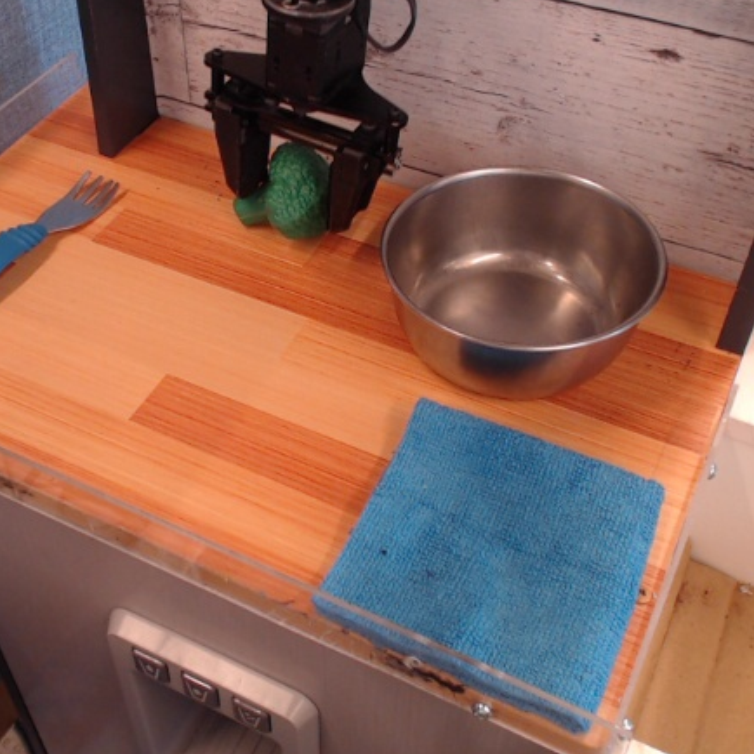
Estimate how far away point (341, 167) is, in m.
0.477
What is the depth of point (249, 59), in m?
0.488
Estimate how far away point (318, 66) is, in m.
0.452
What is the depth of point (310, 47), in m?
0.447
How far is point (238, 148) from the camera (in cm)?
50.3
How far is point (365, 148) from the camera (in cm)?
47.0
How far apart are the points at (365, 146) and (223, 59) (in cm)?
8.0
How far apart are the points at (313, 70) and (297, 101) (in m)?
0.018
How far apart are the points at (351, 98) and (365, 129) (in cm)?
1.5
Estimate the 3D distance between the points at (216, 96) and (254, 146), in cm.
3.6
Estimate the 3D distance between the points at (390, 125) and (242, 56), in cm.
8.3
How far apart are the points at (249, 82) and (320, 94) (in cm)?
3.7
